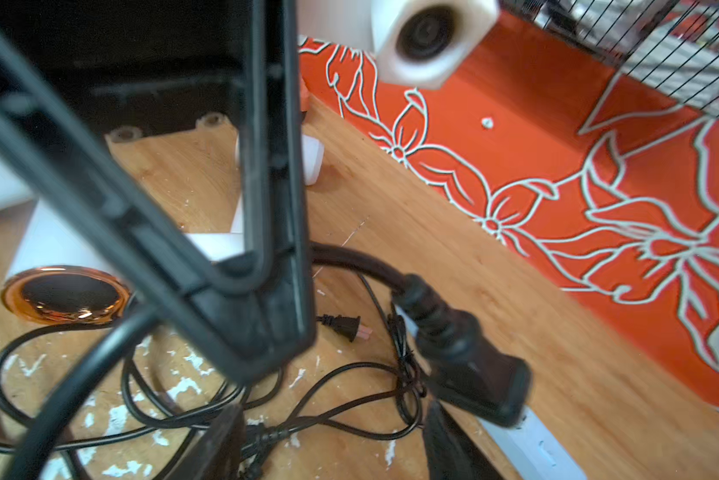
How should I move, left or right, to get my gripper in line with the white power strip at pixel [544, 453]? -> Right
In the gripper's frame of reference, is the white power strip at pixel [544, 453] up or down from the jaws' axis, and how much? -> 193 mm down
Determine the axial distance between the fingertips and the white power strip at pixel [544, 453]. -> 106 mm
